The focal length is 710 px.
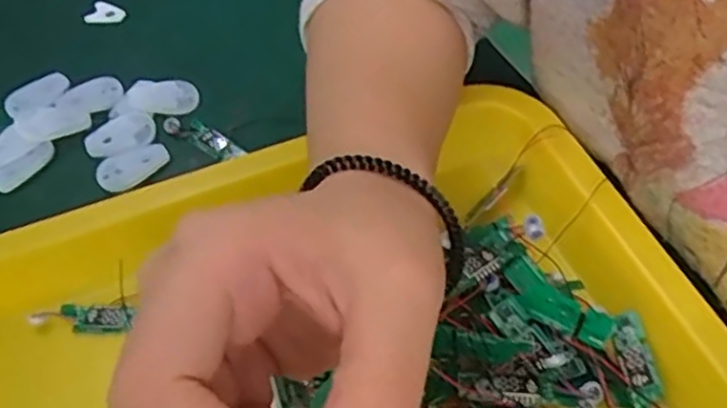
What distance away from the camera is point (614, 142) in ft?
0.989

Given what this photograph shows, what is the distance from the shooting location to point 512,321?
10.62 inches

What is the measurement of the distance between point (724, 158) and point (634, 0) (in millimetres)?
62

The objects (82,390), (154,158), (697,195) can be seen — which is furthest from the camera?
(154,158)

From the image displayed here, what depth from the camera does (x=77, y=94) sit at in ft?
1.282

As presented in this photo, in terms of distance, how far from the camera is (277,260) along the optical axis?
0.156 meters

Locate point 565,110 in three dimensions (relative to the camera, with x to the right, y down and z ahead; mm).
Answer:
(91, -42, 321)

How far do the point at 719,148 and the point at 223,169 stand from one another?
198 millimetres

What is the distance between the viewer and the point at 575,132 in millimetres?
322

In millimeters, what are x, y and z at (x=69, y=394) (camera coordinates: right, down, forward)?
(-121, 78, 292)

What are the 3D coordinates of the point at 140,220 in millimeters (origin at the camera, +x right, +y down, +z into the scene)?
(-97, 7, 309)

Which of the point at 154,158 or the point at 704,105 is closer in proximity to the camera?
the point at 704,105

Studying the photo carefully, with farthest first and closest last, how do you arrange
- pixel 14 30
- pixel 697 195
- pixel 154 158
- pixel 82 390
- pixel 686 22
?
1. pixel 14 30
2. pixel 154 158
3. pixel 82 390
4. pixel 697 195
5. pixel 686 22

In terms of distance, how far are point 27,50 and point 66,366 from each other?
37.8 centimetres

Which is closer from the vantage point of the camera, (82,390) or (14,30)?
(82,390)

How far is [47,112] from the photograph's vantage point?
37.7 centimetres

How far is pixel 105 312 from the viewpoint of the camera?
0.998ft

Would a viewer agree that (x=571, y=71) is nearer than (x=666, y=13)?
No

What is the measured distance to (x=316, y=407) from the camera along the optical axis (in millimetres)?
150

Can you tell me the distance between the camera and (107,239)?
306 millimetres

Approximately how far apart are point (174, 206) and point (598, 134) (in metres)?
0.187

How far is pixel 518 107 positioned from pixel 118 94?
217 mm

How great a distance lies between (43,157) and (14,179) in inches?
0.71
